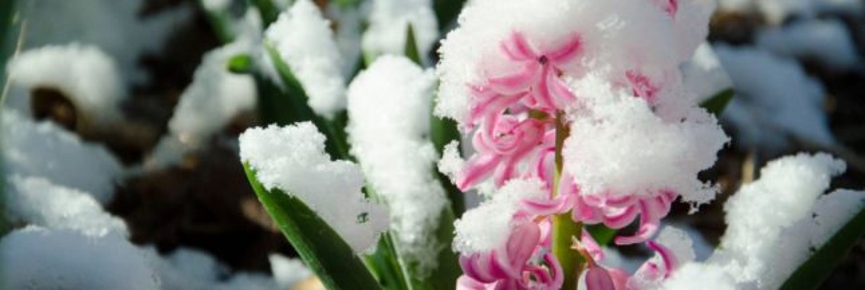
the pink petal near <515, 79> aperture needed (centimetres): 0.6
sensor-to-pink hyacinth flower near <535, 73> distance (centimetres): 47.4
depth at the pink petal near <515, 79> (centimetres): 47.2
